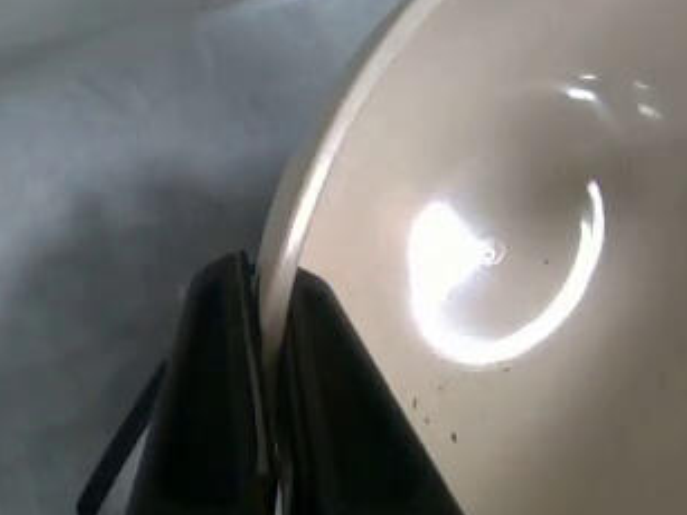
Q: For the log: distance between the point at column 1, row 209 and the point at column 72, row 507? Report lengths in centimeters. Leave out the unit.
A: 29.2
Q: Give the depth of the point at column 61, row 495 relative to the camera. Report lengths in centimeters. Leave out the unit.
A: 64.9
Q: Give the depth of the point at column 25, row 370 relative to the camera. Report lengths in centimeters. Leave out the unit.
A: 64.2
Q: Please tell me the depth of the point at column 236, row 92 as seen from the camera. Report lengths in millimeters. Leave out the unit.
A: 690
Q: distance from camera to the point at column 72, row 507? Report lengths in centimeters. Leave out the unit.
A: 65.1
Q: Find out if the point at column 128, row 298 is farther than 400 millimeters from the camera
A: yes
